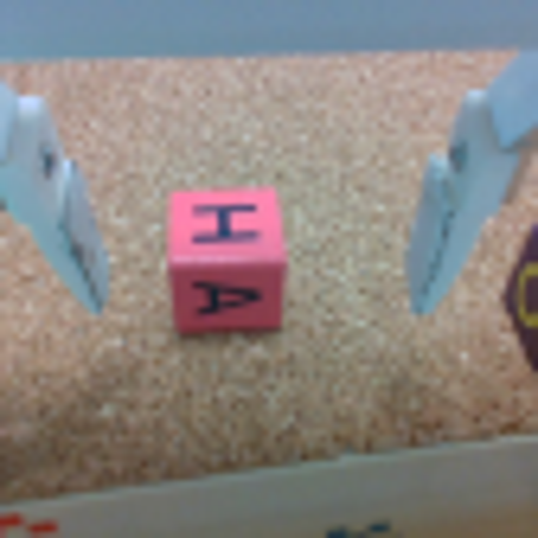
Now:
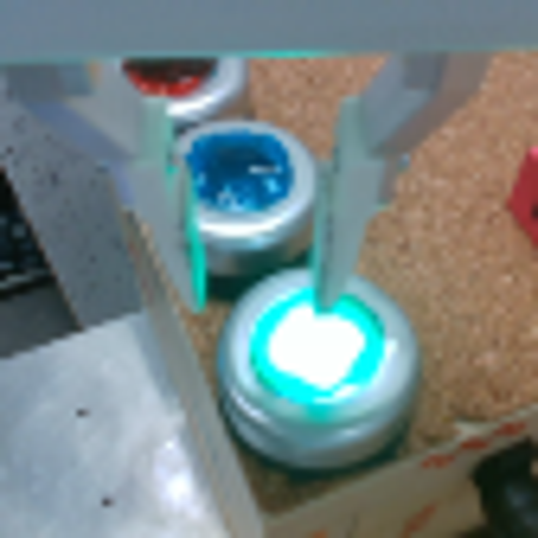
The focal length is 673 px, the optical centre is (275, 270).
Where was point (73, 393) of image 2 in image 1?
out of view
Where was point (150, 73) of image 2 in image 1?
out of view
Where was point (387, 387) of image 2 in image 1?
out of view
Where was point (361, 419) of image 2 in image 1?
out of view
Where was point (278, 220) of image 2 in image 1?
out of view
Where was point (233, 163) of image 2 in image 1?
out of view
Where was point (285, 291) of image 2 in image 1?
out of view
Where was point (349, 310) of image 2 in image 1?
out of view
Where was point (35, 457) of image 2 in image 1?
out of view
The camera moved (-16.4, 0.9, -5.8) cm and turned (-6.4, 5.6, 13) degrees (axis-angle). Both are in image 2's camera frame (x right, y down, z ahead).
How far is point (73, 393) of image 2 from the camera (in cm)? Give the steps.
Match in image 1: out of view, so can't triangulate
Depth by eye ~ 73.5 cm
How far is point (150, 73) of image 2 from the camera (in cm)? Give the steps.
Match in image 1: out of view, so can't triangulate
Depth by eye ~ 29.1 cm
